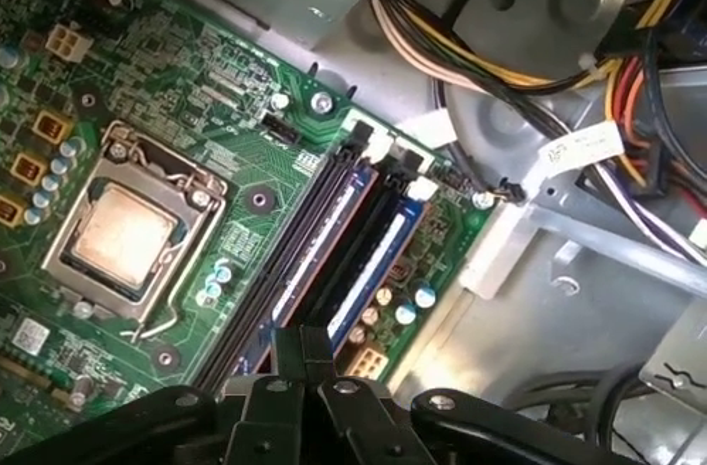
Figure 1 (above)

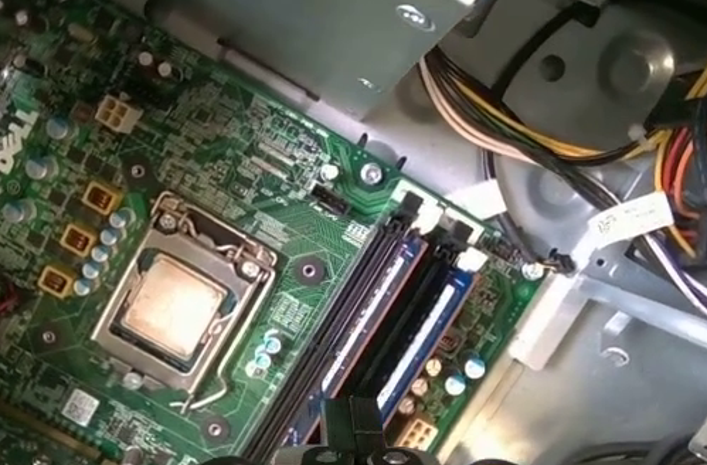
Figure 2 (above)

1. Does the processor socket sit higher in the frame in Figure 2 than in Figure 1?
no
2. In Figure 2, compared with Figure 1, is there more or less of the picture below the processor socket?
less
